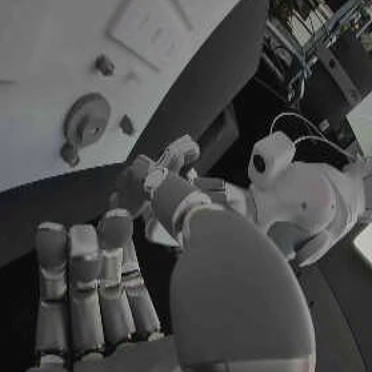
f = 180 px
**Question:** Give the depth of the disc near [90, 117] relative to the camera. Answer in centimetres. Format: JSON
**Answer:** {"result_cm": 18.1}

**Question:** Does the spot at pixel [55, 156] fall at a range of less than 40cm from the camera? Format: JSON
**Answer:** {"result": true}

**Question:** 10cm: is the spot at pixel [73, 145] farther than that from the camera? Format: JSON
**Answer:** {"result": true}

